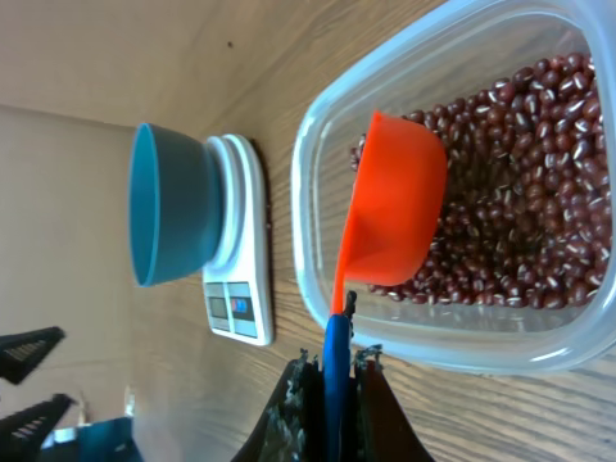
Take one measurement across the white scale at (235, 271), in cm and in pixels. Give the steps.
Real span: about 21.1 cm
Edge pixels: (228, 135), (239, 338)
Span in the image = sqrt((239 - 228)^2 + (338 - 135)^2) = 203 px
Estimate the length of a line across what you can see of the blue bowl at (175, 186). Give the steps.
Real span: about 13.8 cm
Edge pixels: (176, 132), (176, 277)
Span in the image = 277 - 132 = 145 px
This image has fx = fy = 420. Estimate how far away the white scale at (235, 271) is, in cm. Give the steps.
Depth = focal length * real span / span in the image = 420 * 21.1 / 203 = 43.7 cm
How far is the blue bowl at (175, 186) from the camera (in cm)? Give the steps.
Depth = focal length * real span / span in the image = 420 * 13.8 / 145 = 40.0 cm
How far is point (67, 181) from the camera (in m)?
1.03
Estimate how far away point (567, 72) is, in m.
0.14
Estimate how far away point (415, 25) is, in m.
0.15
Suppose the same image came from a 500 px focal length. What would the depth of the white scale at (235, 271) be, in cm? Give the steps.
Depth = focal length * real span / span in the image = 500 * 21.1 / 203 = 52.0 cm
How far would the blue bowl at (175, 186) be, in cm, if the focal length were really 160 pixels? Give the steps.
Depth = focal length * real span / span in the image = 160 * 13.8 / 145 = 15.2 cm
